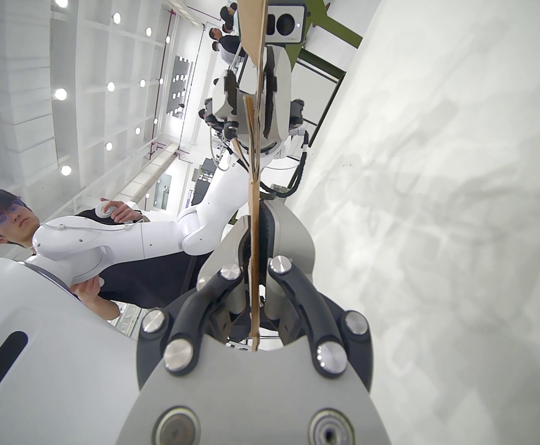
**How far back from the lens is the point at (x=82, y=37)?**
Around 9.8 ft

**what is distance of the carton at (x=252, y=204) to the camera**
Around 0.4 ft

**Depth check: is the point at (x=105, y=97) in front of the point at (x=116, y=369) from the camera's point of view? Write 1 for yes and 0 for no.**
0

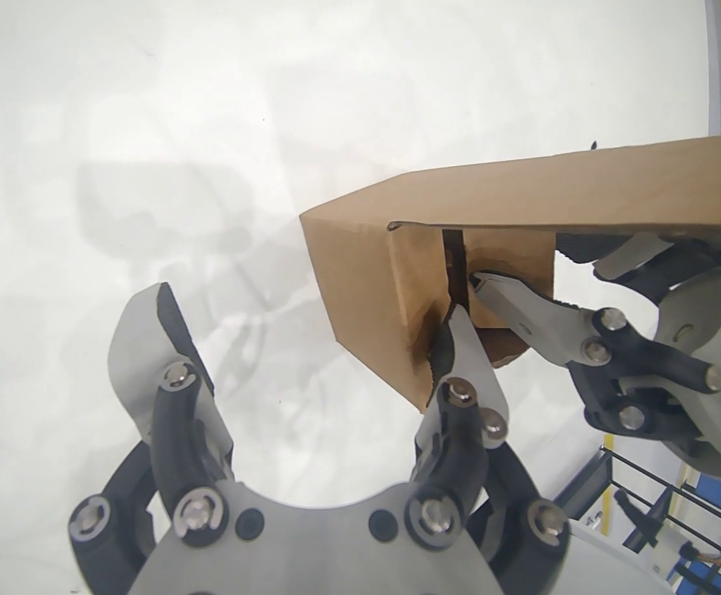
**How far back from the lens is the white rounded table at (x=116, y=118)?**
Around 0.4 ft

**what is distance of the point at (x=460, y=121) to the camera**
Around 0.6 ft

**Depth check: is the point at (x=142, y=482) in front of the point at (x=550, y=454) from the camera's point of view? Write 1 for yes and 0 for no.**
1

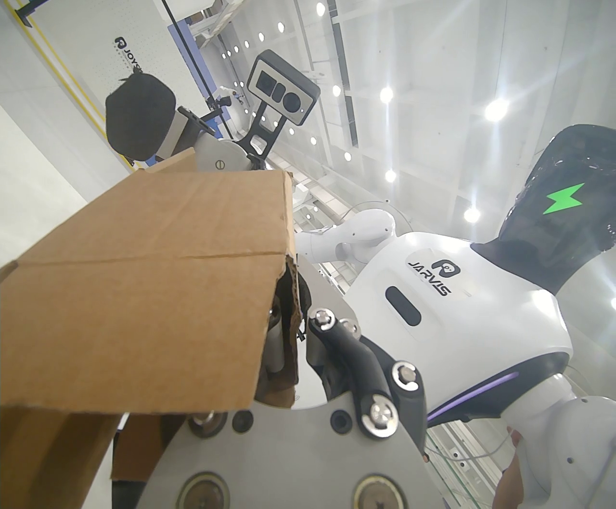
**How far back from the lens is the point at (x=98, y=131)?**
Around 7.0 ft

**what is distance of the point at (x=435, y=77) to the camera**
Around 11.3 ft

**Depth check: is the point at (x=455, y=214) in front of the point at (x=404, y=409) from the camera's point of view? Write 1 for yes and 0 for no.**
0

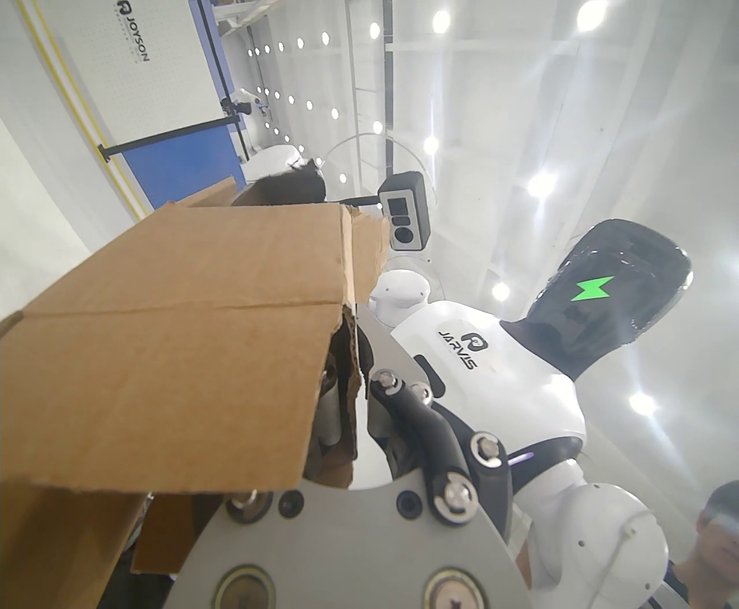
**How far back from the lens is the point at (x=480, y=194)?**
Around 14.3 ft

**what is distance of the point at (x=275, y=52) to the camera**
Around 18.7 ft

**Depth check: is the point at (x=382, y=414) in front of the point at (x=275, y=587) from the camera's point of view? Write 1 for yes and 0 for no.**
0

